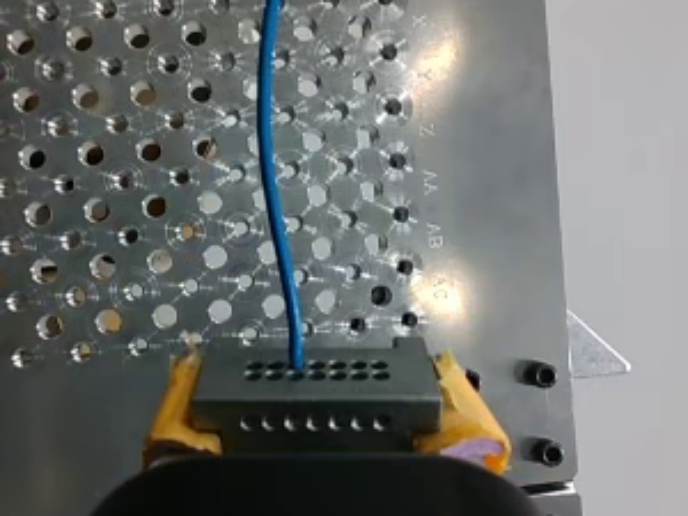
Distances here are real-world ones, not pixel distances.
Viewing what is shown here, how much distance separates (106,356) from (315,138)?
11.0cm

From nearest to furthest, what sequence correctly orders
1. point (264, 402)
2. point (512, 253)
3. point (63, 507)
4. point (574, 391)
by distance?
point (264, 402)
point (63, 507)
point (512, 253)
point (574, 391)

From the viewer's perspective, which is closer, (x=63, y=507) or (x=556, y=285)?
(x=63, y=507)

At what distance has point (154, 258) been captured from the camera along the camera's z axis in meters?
0.25

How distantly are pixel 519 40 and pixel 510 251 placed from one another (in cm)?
8.0

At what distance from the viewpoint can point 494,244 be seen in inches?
10.53

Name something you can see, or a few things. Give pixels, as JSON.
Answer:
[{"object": "grey connector", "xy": [315, 393]}]

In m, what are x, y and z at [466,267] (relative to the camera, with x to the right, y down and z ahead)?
(0.047, 0.004, 0.266)

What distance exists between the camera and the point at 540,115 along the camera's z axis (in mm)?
271

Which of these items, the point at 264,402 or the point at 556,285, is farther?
the point at 556,285

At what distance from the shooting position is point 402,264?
0.26 meters

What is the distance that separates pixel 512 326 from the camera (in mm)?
268

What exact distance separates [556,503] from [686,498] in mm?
72

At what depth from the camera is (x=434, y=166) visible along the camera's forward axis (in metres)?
0.26

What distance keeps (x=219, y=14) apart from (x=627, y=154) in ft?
0.58

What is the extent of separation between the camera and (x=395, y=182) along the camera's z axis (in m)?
0.26

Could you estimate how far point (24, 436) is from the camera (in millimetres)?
238

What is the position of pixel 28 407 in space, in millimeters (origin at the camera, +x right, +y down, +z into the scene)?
(-112, 53, 239)
